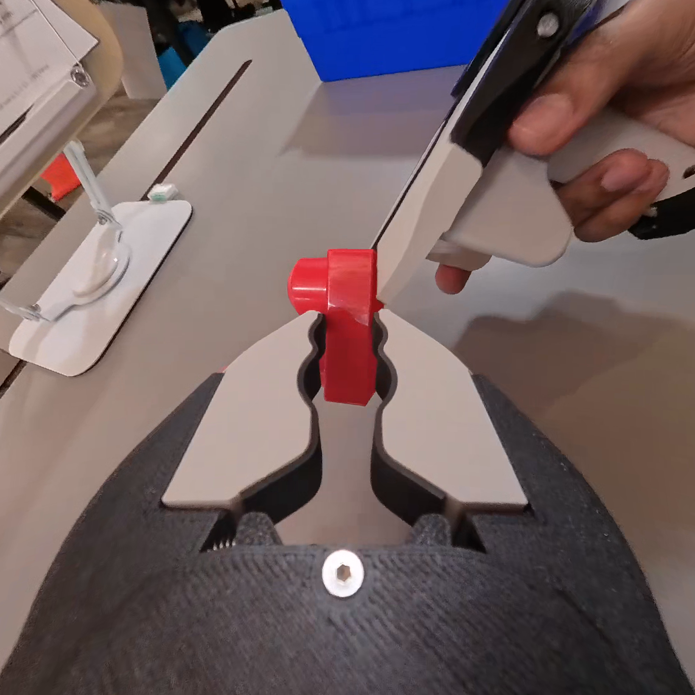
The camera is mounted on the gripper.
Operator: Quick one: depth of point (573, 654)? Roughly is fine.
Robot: 0.04 m
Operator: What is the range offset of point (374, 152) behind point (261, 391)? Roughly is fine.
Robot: 0.24 m
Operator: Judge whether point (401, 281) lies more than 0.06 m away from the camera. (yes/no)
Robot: Yes
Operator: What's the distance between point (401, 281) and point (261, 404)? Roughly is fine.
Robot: 0.07 m
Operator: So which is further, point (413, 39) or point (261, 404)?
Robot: Point (413, 39)
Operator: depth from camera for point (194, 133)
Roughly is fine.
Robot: 0.49 m
